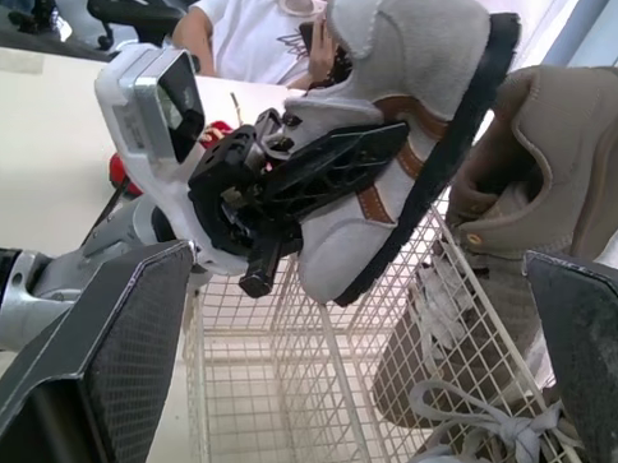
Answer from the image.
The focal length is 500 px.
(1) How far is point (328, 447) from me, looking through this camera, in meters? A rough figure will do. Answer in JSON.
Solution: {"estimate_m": 0.36}
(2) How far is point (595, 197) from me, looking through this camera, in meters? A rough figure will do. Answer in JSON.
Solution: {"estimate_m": 0.22}
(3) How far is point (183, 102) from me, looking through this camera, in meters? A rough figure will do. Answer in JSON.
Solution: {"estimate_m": 0.22}
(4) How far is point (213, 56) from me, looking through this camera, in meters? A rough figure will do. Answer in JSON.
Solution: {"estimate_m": 0.97}
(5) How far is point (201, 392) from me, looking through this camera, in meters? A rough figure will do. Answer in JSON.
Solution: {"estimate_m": 0.24}
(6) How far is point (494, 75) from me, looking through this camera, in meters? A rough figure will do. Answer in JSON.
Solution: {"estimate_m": 0.18}
